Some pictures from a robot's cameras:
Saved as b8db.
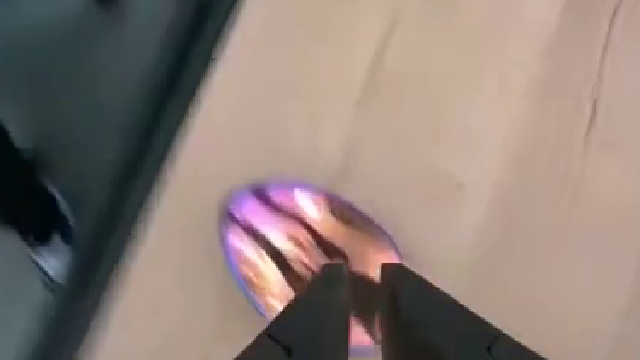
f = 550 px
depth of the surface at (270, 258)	15.9cm
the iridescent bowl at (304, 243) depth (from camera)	15.9cm
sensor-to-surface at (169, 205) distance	18.8cm
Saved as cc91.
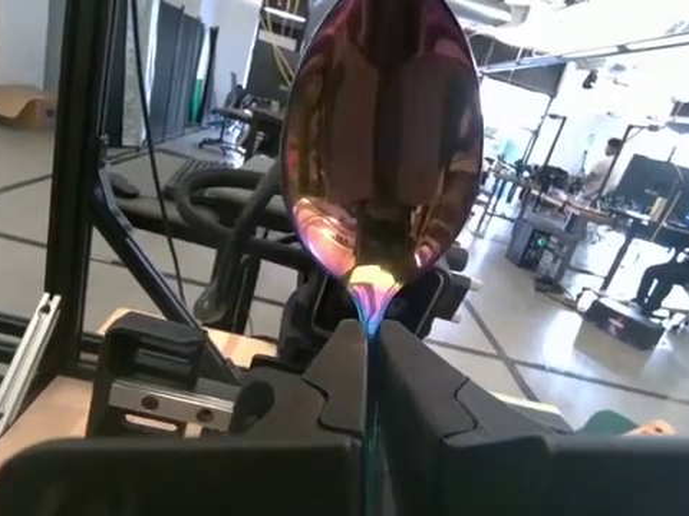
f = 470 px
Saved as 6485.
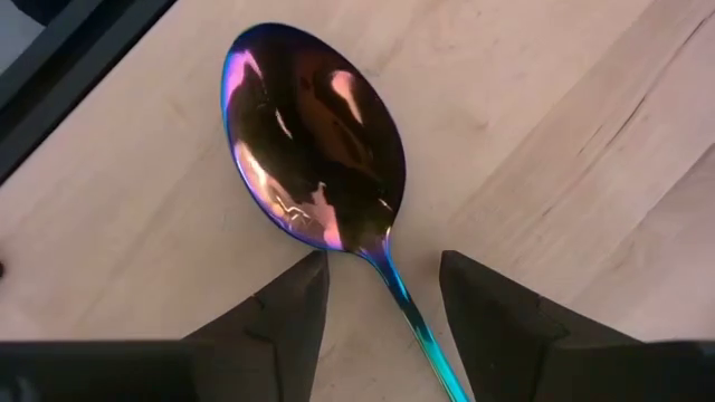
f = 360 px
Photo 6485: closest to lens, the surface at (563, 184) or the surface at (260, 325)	the surface at (260, 325)
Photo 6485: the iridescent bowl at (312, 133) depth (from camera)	8.5cm
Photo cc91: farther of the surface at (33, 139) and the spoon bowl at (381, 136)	the surface at (33, 139)
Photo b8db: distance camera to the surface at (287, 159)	18.6cm
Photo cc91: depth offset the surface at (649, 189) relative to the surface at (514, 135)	-116.6cm
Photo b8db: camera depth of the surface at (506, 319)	17.0cm
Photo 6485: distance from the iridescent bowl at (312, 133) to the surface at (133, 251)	5.6cm
